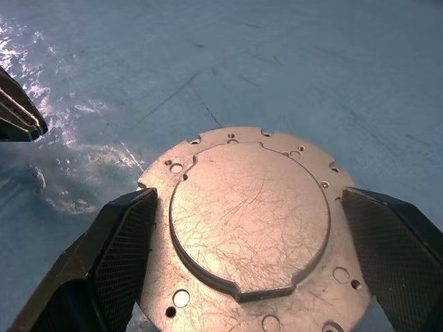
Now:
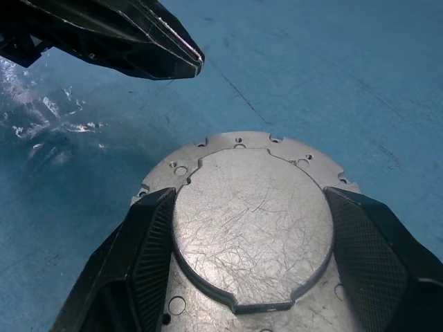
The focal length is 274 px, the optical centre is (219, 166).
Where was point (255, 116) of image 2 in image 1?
hidden
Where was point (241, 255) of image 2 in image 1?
moved
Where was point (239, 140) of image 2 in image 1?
moved
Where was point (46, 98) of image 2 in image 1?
hidden
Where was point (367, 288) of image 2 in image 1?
on the gripper
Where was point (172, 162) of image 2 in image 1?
moved
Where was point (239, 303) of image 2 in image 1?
moved
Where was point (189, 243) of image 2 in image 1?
moved
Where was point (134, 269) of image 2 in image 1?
on the gripper
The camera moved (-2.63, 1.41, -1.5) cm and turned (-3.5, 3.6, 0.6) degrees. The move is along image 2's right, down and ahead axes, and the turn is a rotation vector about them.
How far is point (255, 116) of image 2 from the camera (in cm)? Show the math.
In image 1: hidden, so can't triangulate
Estimated depth ≈ 18.8 cm
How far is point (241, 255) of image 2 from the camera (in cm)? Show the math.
In image 1: it moved, so can't triangulate
Estimated depth ≈ 8.3 cm
